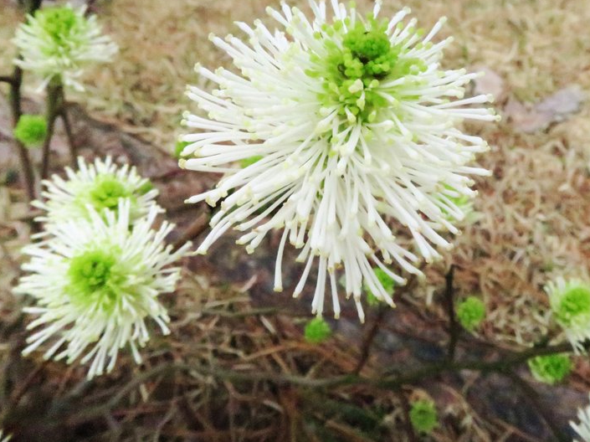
The camera sees the green flower center at (360,66) at a depth of 0.091m.
The white bottlebrush flower at (336,143) appears at a camera distance of 0.091m.
The depth of pixel (364,184) is 0.091m.
The z-distance from the camera to pixel (317,139) is 0.095m.
Measured in 3D, the distance from the green flower center at (360,66) to the white bottlebrush flower at (336,143) is 0.010m.
From pixel (317,139) to pixel (78,266) it is 0.042m.
